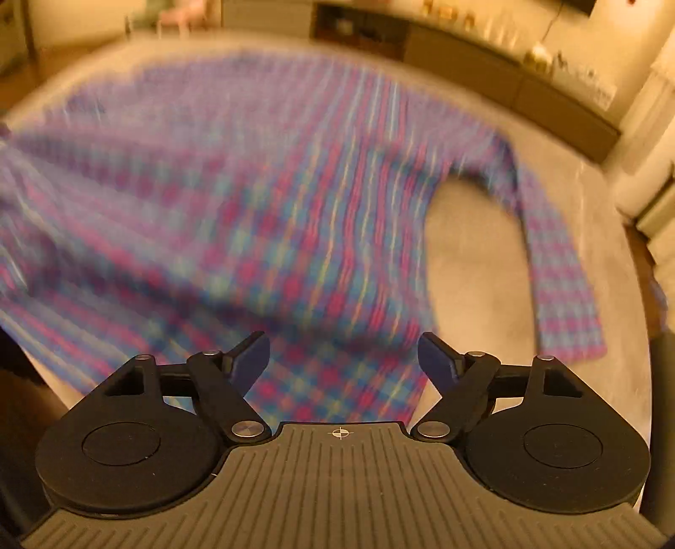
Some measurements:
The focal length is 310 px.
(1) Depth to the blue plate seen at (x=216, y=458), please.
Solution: No blue plate in view, so I can't say.
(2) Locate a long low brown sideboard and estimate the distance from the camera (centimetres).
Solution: (x=506, y=89), 119.6 centimetres
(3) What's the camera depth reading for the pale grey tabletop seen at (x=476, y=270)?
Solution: about 27.7 centimetres
